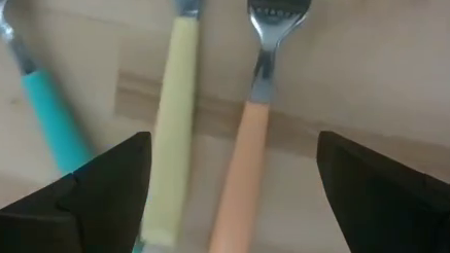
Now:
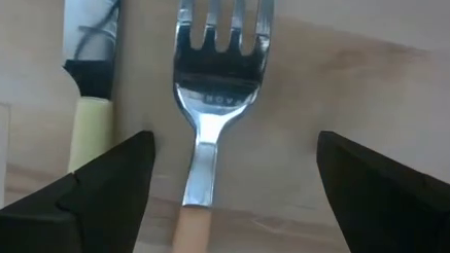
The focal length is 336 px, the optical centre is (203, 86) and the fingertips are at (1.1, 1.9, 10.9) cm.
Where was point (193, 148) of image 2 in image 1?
[258, 55]
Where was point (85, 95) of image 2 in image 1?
[179, 15]
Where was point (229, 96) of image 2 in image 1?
[285, 17]
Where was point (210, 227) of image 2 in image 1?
[267, 123]
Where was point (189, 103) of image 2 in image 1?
[257, 22]
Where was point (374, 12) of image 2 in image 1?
out of view
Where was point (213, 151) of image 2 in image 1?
[273, 59]
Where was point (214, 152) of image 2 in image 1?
[274, 60]
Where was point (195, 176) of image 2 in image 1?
[257, 79]
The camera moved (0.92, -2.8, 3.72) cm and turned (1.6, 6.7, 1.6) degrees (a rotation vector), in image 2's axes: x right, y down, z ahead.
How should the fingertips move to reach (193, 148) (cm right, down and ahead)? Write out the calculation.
Same point in image 1: (258, 55)
Lens distortion: small
Corrected for the turn = (258, 55) rotated by (-1.6, -6.7, -1.6) degrees = (217, 64)
Parallax in y = 64 - 148 = -84 px
Pixels from centre = 64 - 86 = -22 px
Depth = (focal length * move down - pixels from centre * move ahead) / parallax = (336 * (-2.8) - (-22) * 3.72) / (-84) = (-940.8 - (-81.84)) / (-84) = -858.96 / (-84) = 10.2 cm
Right of the camera = (x - centre x) * depth / focal length = (193 - 203) * 10.2 / 336 = -0.3 cm
Down from the camera = (y - centre y) * depth / focal length = (148 - 86) * 10.2 / 336 = 1.9 cm
From the fingertips = (right, down, depth) - fingertips = (-0.3, 1.9, 10.2) - (1.1, 1.9, 10.9) = (-1.4, 0.0, -0.7) cm
Between the fingers? yes
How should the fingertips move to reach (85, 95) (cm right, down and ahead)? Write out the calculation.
Same point in image 1: (179, 15)
Lens distortion: small
Corrected for the turn = (179, 15) rotated by (-1.6, -6.7, -1.6) degrees = (137, 25)
Parallax in y = 25 - 95 = -70 px
Pixels from centre = 25 - 86 = -61 px
Depth = (focal length * move down - pixels from centre * move ahead) / parallax = (336 * (-2.8) - (-61) * 3.72) / (-70) = (-940.8 - (-226.92)) / (-70) = -713.88 / (-70) = 10.2 cm
Right of the camera = (x - centre x) * depth / focal length = (85 - 203) * 10.2 / 336 = -3.6 cm
Down from the camera = (y - centre y) * depth / focal length = (95 - 86) * 10.2 / 336 = 0.3 cm
From the fingertips = (right, down, depth) - fingertips = (-3.6, 0.3, 10.2) - (1.1, 1.9, 10.9) = (-4.7, -1.6, -0.7) cm
Between the fingers? maybe
